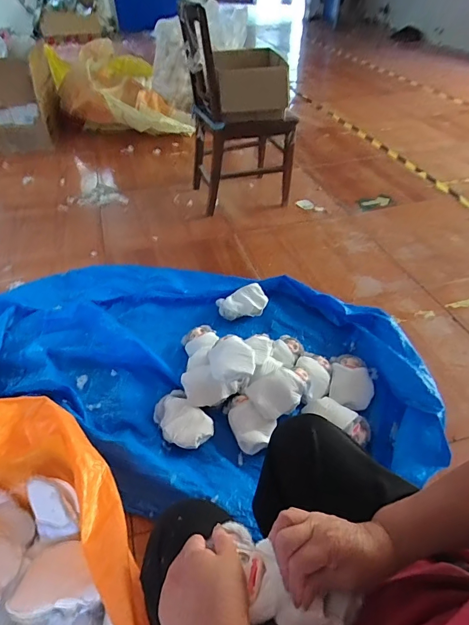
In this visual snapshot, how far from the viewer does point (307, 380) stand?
102.6 centimetres

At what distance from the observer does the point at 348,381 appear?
1.116 meters

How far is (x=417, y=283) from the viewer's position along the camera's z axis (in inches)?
60.27

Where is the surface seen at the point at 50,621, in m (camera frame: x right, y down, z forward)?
(-0.318, 0.535, 0.613)

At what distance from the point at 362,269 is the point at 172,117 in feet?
5.055

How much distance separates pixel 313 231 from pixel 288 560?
1568 millimetres

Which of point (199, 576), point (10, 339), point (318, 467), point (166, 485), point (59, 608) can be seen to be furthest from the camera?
point (10, 339)

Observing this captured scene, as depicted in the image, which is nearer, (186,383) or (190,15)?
(186,383)

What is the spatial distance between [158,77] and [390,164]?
61.17 inches

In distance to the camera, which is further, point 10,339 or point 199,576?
point 10,339

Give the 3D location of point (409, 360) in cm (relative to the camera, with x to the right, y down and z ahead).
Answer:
(49.0, 13.7, 107.3)

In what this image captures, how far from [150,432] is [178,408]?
97mm

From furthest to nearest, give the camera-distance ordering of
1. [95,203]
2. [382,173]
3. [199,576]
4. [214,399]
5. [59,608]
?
[382,173]
[95,203]
[214,399]
[59,608]
[199,576]

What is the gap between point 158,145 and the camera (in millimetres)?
2476

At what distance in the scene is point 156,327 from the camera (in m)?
1.342

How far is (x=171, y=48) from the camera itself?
2245mm

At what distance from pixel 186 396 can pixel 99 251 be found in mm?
897

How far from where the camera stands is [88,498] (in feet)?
2.179

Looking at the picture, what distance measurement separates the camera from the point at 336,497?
535 mm

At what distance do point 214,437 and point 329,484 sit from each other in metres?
0.498

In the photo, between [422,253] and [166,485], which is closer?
[166,485]

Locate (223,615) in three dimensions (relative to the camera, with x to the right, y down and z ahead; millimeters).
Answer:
(-10, 283, 335)

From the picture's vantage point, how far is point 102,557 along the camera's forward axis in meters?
0.581
